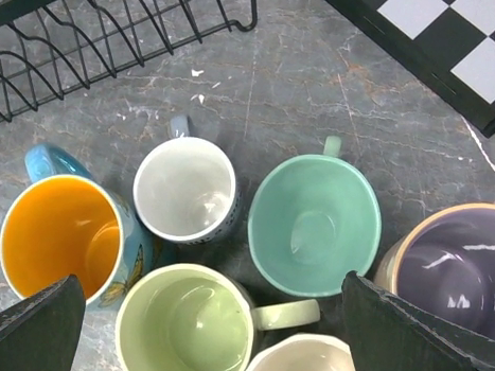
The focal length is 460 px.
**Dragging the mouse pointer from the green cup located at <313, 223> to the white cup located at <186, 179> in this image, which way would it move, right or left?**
left

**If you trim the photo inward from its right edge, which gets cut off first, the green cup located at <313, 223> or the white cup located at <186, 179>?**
the green cup

